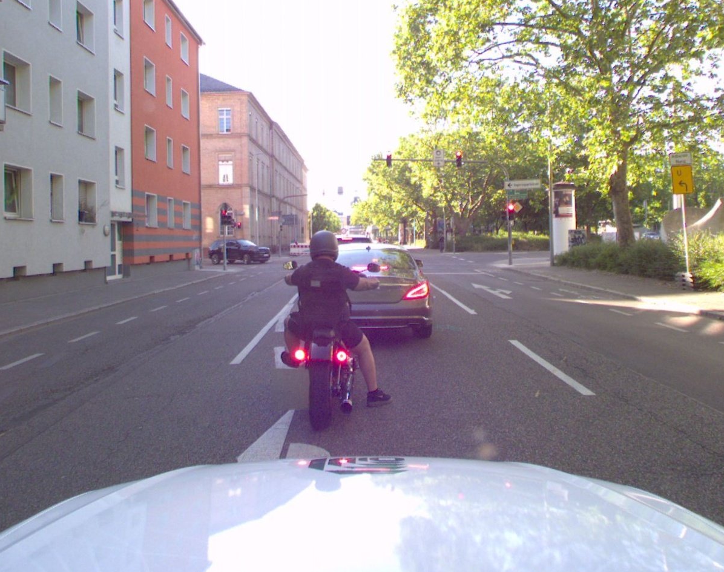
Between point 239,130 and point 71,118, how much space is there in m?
31.6

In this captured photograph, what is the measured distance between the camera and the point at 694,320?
1080cm

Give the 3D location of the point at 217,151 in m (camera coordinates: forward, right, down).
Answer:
(47.57, -12.09, -11.14)

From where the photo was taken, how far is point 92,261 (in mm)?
18654

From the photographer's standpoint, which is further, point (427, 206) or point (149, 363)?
point (427, 206)

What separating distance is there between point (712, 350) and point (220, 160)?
44.7 metres

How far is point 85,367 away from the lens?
24.5ft

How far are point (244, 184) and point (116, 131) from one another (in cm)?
2747

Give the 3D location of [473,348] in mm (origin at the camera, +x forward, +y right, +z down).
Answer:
(8199, 1512, 817)

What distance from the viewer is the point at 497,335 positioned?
30.1ft

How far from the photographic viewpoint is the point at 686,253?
627 inches

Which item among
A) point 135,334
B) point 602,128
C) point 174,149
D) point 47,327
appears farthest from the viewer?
point 174,149

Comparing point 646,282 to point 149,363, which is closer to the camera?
point 149,363

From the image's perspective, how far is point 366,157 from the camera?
2925 inches

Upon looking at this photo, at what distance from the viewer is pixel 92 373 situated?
7.16 m

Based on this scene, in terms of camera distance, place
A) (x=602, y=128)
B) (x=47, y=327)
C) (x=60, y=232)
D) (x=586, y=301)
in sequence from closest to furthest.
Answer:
(x=47, y=327) → (x=586, y=301) → (x=60, y=232) → (x=602, y=128)

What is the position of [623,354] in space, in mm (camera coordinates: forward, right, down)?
(7691, 3326, 832)

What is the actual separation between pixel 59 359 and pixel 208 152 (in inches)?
1662

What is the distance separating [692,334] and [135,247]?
19.0m

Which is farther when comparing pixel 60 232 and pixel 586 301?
pixel 60 232

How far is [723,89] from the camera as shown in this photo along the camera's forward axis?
57.3 feet

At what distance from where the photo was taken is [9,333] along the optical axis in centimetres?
1046

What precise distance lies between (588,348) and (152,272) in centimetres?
2034
